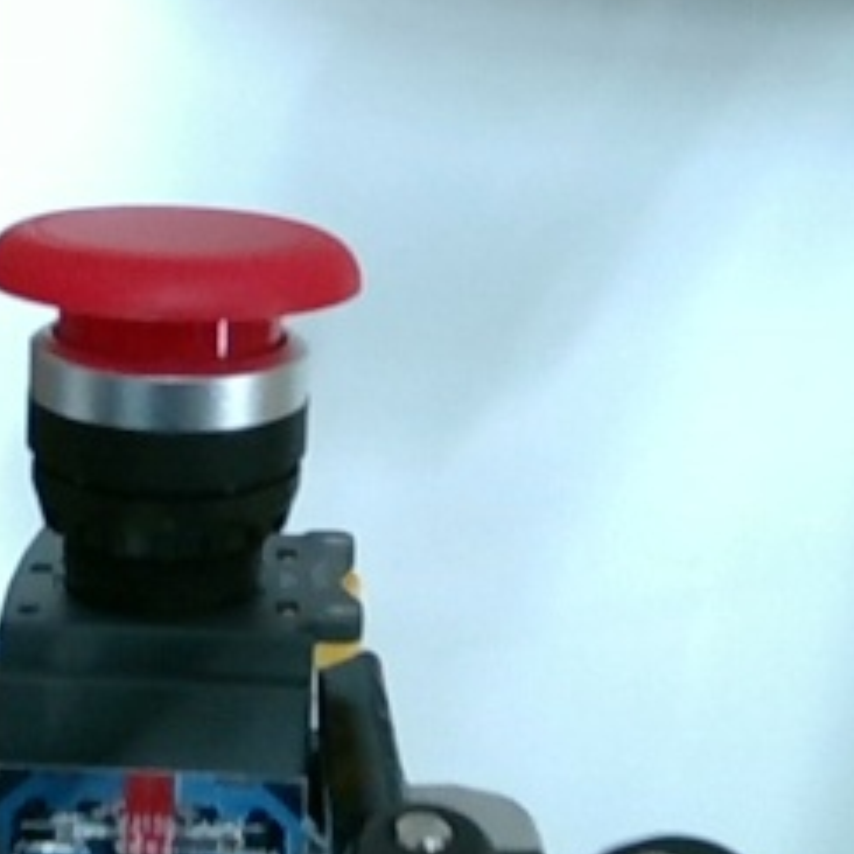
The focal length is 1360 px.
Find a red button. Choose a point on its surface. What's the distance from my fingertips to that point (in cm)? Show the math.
Where the fingertips would meet: pixel (153, 722), depth: about 16.4 cm
Red button: pixel (169, 292), depth: about 13.0 cm
Ahead = object depth - fingertip depth = 13.0 - 16.4 = -3.4 cm
Right of the fingertips: about 0.4 cm
Down from the fingertips: about -5.4 cm
Straight-line distance = sqrt(ahead^2 + right^2 + down^2) = sqrt((-3.4)^2 + 0.4^2 + (-5.4)^2) = 6.4 cm
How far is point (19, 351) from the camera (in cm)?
21.1
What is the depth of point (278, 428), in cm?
13.6
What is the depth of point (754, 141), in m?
0.205
